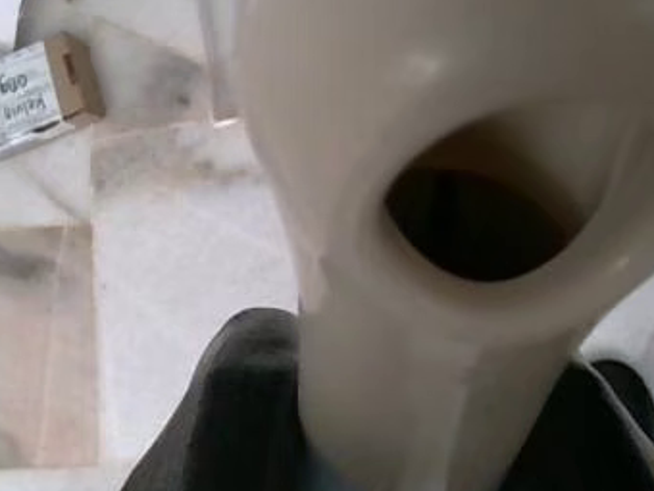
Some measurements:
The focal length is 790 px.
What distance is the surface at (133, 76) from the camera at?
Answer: approx. 757 mm
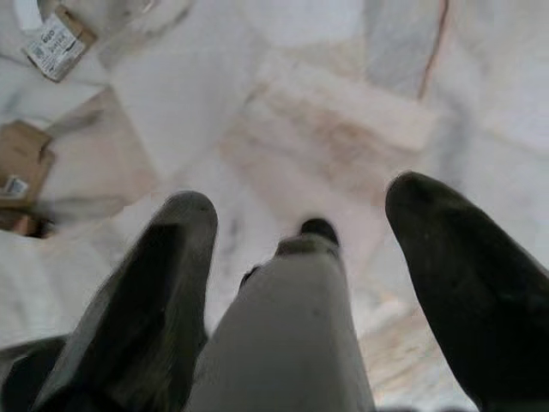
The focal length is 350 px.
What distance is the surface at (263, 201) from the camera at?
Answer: approx. 625 mm
